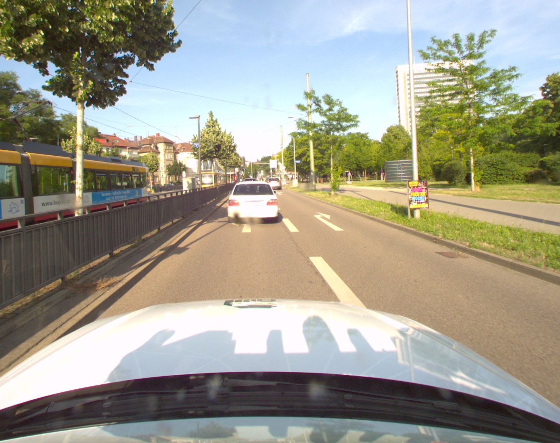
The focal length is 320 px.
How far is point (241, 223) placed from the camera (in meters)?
11.2

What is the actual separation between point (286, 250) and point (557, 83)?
5713 centimetres

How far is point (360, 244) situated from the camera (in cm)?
780

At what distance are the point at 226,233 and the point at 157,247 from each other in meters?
2.79

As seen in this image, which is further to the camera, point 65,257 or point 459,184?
point 459,184

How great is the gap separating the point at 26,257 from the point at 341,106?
20.1 metres

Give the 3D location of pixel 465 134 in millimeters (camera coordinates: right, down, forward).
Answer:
(11056, -5253, 19992)

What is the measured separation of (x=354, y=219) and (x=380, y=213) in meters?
1.08

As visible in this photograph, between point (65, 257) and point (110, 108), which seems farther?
point (110, 108)

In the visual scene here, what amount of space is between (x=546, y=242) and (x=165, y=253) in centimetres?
730

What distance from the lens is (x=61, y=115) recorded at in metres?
35.8

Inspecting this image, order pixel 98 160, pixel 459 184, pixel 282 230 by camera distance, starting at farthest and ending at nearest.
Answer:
pixel 459 184, pixel 98 160, pixel 282 230

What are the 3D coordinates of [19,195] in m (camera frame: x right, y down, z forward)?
(-9.65, -0.88, 10.75)

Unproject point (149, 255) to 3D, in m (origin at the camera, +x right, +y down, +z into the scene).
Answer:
(-2.58, 0.66, 6.12)

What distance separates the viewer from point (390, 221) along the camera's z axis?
34.8 ft

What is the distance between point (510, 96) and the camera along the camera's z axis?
18.2 meters

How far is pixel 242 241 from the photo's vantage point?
8098 mm

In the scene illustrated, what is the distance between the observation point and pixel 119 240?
18.8 feet

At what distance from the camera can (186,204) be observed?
11598mm

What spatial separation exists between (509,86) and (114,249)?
1927 centimetres

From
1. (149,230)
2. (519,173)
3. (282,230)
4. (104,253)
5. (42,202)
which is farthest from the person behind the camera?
(519,173)

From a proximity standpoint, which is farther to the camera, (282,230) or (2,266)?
(282,230)

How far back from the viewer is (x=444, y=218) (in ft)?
32.9
